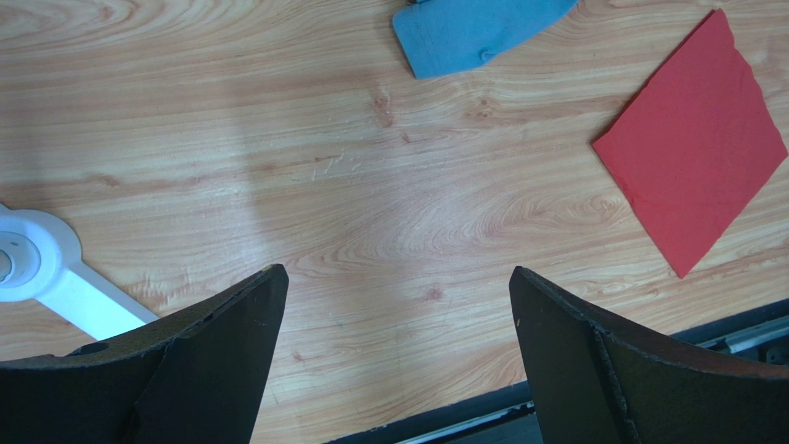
[request] The red paper napkin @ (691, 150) — left of the gripper or not? Write 1 for yes and 0 for no.
[reply] 0
[request] If the gripper moves 60 cm in the direction it points, is it still short of the red paper napkin, or not? Write 1 for yes and 0 for no.
[reply] 0
